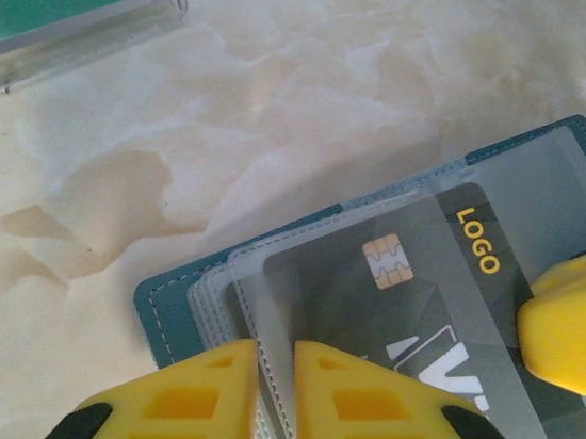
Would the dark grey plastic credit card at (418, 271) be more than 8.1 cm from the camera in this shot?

yep

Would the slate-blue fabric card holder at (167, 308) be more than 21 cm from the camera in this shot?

nope

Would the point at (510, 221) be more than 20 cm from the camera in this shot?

nope

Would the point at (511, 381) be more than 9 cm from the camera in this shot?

yep

